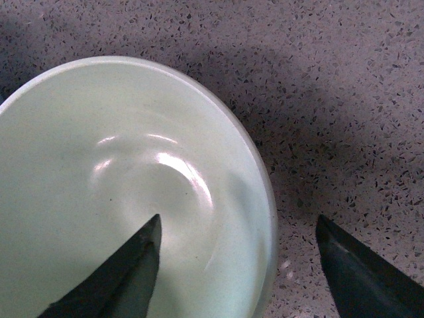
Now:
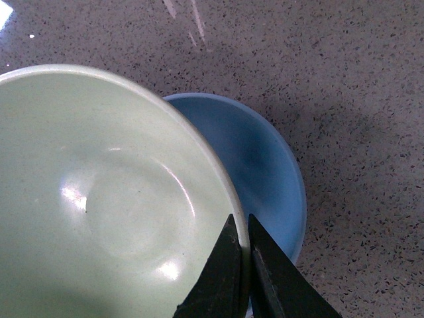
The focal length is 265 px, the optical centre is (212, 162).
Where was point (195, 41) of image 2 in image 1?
out of view
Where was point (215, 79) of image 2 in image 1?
out of view
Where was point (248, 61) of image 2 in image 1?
out of view
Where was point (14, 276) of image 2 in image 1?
out of view
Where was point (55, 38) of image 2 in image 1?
out of view
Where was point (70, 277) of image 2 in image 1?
out of view
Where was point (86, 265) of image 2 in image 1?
out of view
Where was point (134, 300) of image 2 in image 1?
out of view
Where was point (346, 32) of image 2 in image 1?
out of view
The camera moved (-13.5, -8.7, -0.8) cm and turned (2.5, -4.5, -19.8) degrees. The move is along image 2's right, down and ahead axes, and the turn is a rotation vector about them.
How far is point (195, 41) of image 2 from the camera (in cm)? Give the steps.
In image 1: out of view, so can't triangulate
Estimated depth ~ 22.3 cm
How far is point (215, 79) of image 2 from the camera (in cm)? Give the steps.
In image 1: out of view, so can't triangulate
Estimated depth ~ 21.4 cm
